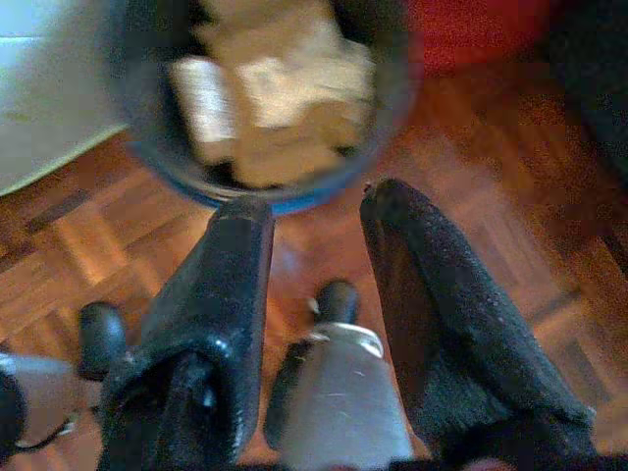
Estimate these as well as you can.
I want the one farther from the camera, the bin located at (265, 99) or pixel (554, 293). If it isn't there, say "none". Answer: pixel (554, 293)
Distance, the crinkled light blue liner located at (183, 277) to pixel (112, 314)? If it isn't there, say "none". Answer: none
